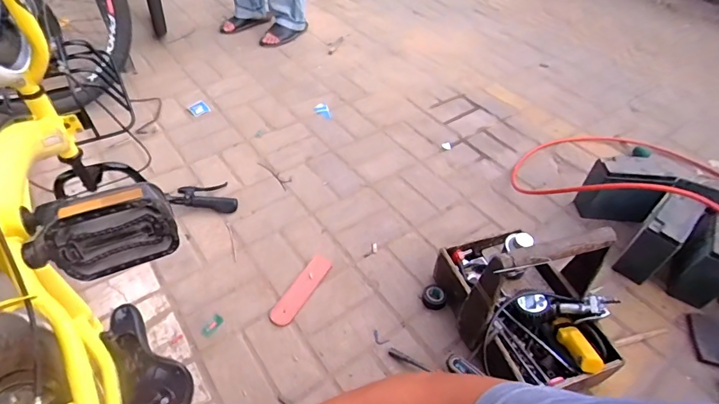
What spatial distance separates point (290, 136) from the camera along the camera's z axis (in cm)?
133.0

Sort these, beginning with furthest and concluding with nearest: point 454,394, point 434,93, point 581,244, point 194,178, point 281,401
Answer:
point 434,93 > point 194,178 > point 281,401 > point 581,244 > point 454,394

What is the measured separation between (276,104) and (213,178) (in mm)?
388

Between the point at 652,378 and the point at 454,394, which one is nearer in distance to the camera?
the point at 454,394

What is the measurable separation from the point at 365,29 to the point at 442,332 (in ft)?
4.79

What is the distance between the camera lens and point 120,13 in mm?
1329

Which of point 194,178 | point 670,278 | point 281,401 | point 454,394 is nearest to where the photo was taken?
point 454,394

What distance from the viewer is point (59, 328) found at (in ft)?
1.32

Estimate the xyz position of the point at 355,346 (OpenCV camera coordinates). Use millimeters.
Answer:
(-7, 303, 865)

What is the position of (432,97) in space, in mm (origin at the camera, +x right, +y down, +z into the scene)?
(260, -371, 1473)

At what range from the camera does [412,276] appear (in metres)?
0.99

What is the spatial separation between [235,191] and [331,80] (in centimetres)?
60.0

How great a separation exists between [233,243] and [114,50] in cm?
82.5

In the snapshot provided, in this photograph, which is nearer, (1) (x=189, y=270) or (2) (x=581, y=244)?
(2) (x=581, y=244)

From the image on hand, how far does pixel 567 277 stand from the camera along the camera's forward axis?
0.85 m

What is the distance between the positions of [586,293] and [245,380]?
2.293ft

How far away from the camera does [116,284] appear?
0.94 meters

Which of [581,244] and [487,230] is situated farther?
[487,230]

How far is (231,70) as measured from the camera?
1.58 m

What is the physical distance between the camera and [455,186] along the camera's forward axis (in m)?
1.19

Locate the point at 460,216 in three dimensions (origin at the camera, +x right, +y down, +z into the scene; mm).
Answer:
(277, 38, 1130)

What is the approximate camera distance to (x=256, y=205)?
1.14 metres

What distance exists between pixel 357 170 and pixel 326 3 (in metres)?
1.25
